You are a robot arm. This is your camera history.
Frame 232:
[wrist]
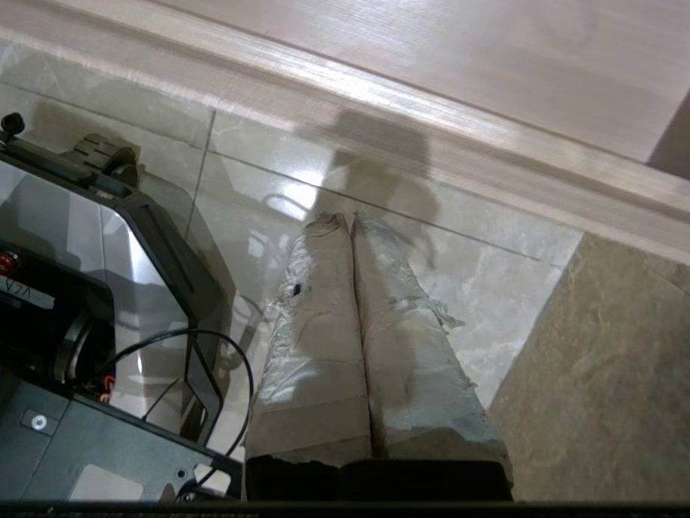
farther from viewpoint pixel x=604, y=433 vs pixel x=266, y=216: Pixel x=266, y=216.
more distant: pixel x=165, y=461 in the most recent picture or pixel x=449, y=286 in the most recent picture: Pixel x=449, y=286 in the most recent picture.
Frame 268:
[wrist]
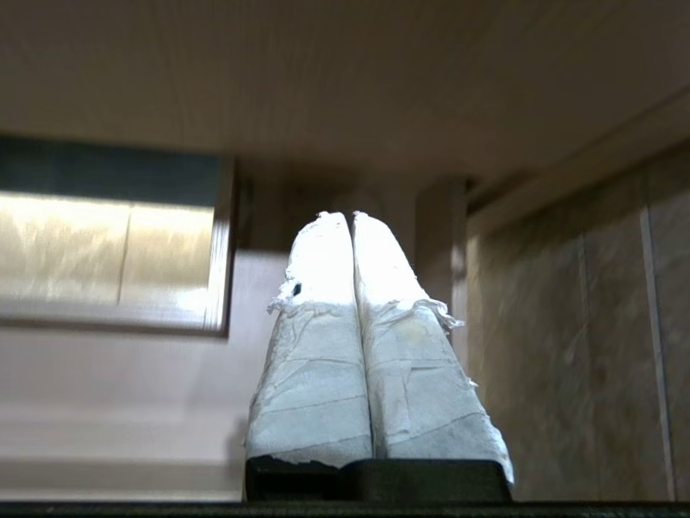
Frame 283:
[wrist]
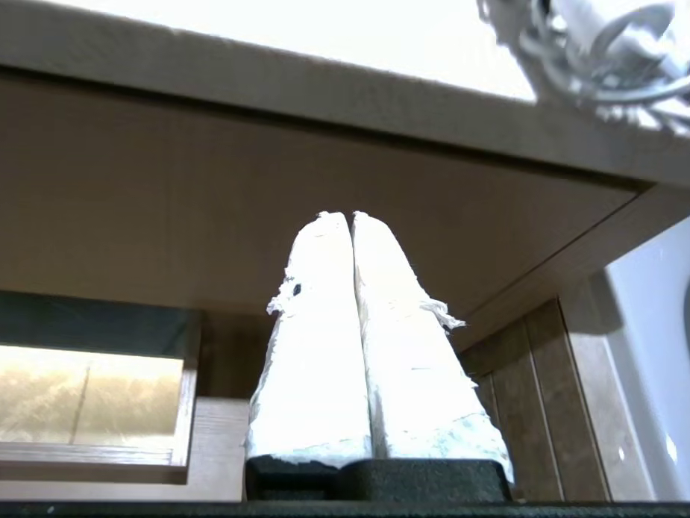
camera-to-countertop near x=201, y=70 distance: 23.5 centimeters.
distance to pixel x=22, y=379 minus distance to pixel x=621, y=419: 18.4 centimeters.
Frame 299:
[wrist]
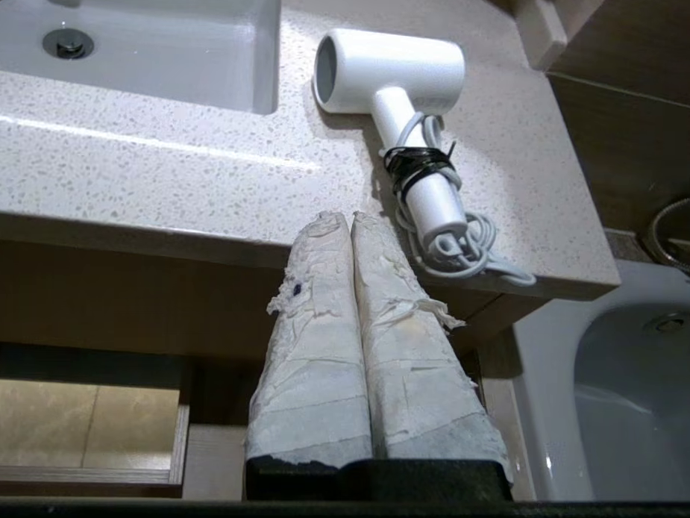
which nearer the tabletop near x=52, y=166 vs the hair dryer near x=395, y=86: The tabletop.
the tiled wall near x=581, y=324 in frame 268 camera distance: 53.0 centimeters.
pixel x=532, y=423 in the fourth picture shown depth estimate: 59.3 centimeters.
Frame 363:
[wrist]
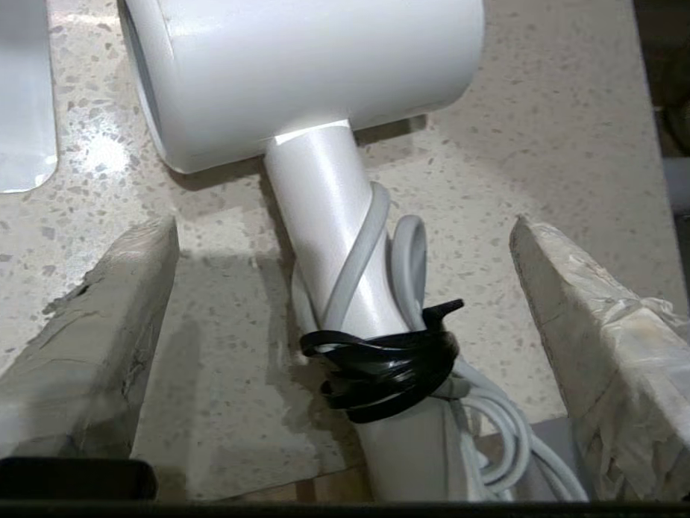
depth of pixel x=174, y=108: 14.0 centimeters.
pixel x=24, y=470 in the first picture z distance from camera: 42.8 centimeters.
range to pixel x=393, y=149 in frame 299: 36.6 centimeters.
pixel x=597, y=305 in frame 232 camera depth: 65.5 centimeters.
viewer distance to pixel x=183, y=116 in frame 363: 14.2 centimeters.
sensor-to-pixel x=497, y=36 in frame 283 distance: 27.7 centimeters.
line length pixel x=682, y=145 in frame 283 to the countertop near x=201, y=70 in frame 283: 28.4 centimeters.
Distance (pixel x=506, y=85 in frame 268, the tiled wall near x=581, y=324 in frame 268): 31.2 centimeters.
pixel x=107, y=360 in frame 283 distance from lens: 70.1 centimeters.
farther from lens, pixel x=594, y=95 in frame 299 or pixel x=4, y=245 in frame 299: Pixel x=594, y=95 in frame 299.
